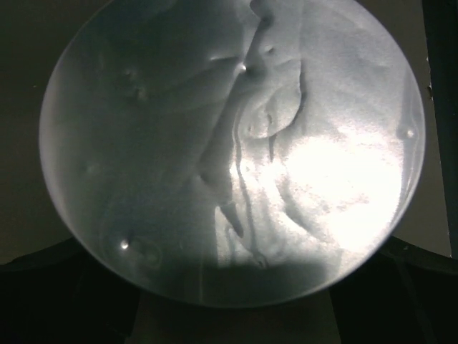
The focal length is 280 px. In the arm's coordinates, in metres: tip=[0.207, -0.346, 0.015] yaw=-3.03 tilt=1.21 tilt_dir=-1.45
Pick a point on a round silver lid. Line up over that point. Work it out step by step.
Round silver lid: pixel (232, 143)
Spot straight below the gripper: (234, 208)
Error right in the picture ≈ 0.003 m
Error up in the picture ≈ 0.002 m
Picture right, in the arm's axes = (cos(yaw), sin(yaw)) = (cos(-3.03), sin(-3.03)) = (-0.994, -0.111)
Picture up, in the arm's axes = (-sin(yaw), cos(yaw)) = (0.111, -0.994)
Move = error right × picture right + error up × picture up = 0.003 × (-0.994, -0.111) + 0.002 × (0.111, -0.994) = (-0.003, -0.002) m
Target = tip + move = (0.207, -0.346) + (-0.003, -0.002) = (0.204, -0.348) m
Length of the move = √((-0.003)² + (-0.002)²) = 0.004 m
Lined up before the move (within 0.02 m)? 0.004 < 0.02, so yes
